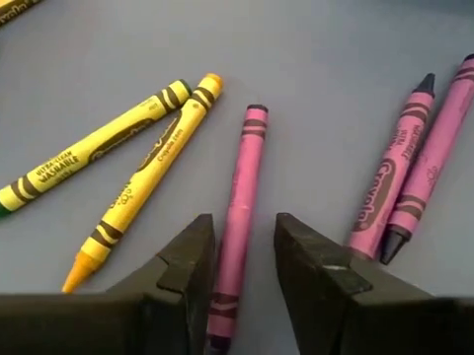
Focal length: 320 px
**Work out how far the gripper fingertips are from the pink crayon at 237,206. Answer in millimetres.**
12 millimetres away.

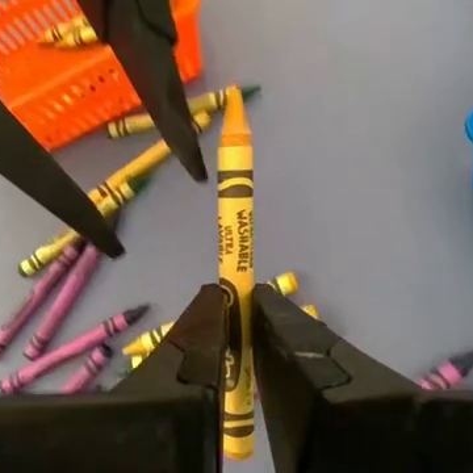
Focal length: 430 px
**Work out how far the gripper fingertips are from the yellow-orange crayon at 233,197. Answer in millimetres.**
29 millimetres away.

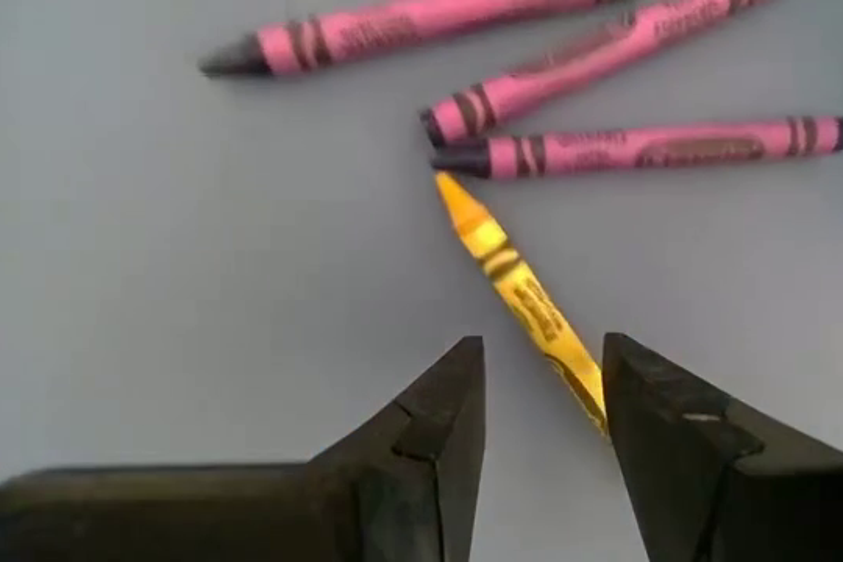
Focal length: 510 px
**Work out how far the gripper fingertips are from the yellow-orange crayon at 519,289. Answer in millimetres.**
17 millimetres away.

